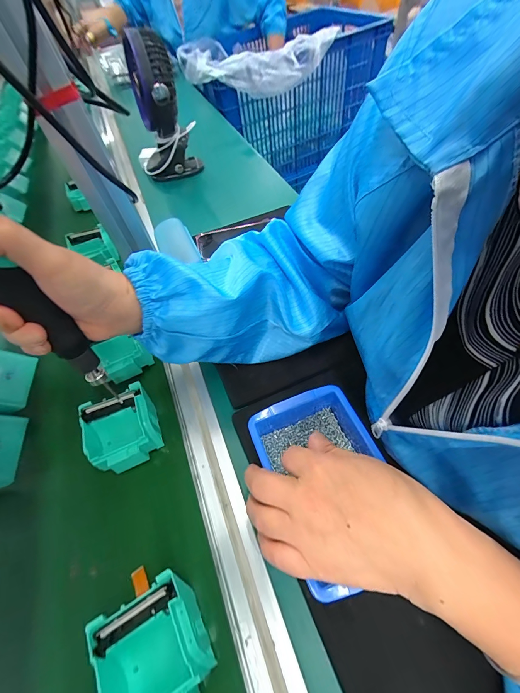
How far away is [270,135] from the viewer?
112.6 centimetres

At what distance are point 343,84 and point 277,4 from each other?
0.442m

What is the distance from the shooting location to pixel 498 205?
0.156 m

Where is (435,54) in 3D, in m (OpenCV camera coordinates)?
(0.097, -0.160, 0.162)

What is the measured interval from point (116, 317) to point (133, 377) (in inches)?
6.26

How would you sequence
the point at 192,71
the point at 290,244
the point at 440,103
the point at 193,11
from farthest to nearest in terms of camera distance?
the point at 193,11 → the point at 192,71 → the point at 290,244 → the point at 440,103

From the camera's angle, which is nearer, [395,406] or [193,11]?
[395,406]

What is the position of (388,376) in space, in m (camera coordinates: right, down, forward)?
(0.101, 0.023, 0.231)

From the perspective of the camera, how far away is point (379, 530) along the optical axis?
7.48 inches

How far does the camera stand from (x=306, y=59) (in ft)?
3.153

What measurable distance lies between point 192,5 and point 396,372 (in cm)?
176.3

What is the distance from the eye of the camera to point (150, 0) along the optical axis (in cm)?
121.2

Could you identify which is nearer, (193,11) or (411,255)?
(411,255)

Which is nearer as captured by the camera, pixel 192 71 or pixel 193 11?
pixel 192 71

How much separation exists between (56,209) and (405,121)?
0.940m

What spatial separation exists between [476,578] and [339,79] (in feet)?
4.724

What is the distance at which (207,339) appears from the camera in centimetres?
28.5

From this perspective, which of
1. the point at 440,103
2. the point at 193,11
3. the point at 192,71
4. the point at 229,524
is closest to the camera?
the point at 440,103

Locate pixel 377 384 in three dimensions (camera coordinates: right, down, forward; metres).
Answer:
(0.099, 0.032, 0.249)

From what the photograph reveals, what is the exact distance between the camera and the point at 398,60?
0.672 ft

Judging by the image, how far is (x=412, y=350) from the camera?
0.208 m

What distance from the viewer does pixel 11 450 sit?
1.085ft

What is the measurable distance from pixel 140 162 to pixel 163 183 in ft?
0.299
